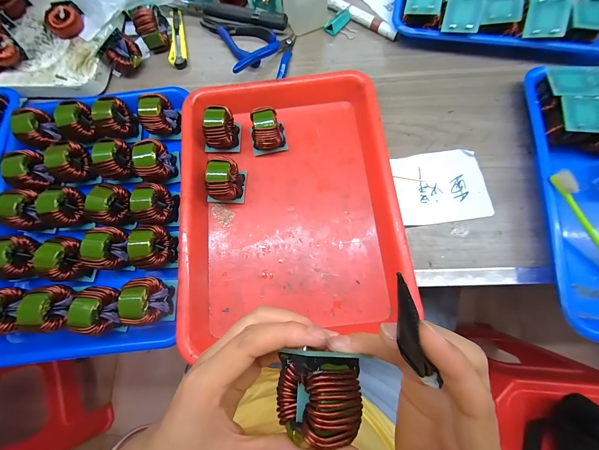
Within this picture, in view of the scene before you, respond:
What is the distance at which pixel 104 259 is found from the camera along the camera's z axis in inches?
10.80

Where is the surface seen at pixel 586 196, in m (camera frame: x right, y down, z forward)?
(0.372, -0.036, 0.326)

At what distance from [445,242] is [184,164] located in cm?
33.3

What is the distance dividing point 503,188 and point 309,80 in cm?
29.0

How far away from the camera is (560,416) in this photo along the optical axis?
0.416 m

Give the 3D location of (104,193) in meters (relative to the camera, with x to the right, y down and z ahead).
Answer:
(-0.230, -0.037, 0.296)

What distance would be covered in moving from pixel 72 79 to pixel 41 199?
0.652ft

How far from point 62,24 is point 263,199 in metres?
0.402

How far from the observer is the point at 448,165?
1.090 ft

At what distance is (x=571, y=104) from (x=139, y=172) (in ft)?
1.720

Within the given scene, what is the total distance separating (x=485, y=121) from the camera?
350 mm

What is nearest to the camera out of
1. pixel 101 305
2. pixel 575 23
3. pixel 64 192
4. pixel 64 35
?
pixel 101 305

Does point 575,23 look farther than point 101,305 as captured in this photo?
Yes

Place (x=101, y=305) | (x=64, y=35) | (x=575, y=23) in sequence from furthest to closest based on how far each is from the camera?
(x=64, y=35) → (x=575, y=23) → (x=101, y=305)

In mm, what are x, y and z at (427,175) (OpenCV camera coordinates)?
(168, -65, 330)

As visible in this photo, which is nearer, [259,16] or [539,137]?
[539,137]

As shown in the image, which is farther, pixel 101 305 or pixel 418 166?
pixel 418 166

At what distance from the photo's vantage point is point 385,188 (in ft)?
0.962

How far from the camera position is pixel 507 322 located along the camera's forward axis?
1.058 meters

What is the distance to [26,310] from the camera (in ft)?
0.840

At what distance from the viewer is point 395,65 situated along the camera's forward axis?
38.5 centimetres

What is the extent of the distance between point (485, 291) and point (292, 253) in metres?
1.026

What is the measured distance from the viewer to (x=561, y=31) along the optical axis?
327mm
